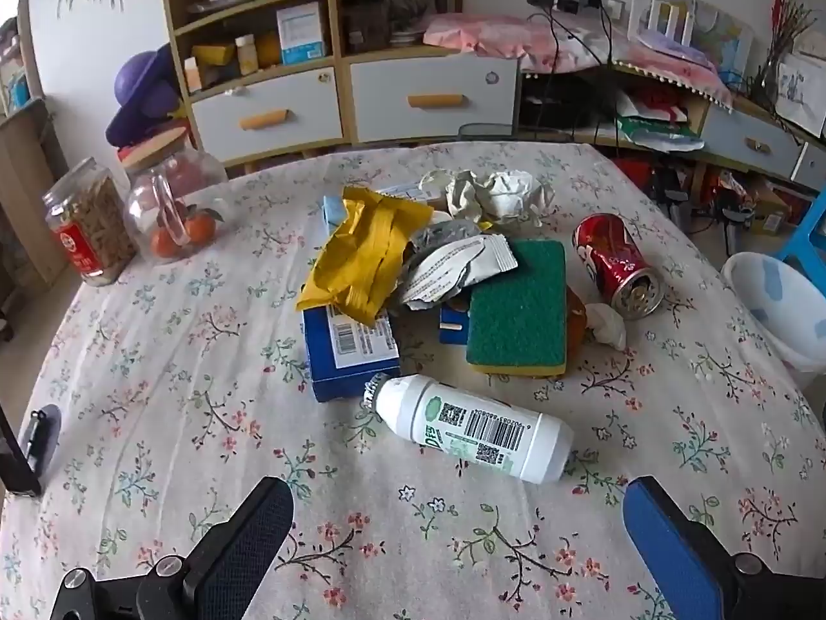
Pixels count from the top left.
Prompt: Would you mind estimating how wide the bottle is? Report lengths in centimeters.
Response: 3.3 cm.

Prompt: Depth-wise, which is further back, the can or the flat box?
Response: The can.

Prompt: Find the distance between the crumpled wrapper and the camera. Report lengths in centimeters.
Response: 26.1 cm.

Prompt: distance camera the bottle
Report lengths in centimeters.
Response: 19.9 cm.

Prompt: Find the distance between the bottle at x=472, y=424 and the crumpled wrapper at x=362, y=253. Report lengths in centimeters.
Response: 14.4 cm.

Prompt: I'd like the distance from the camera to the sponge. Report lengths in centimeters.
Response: 23.2 cm.

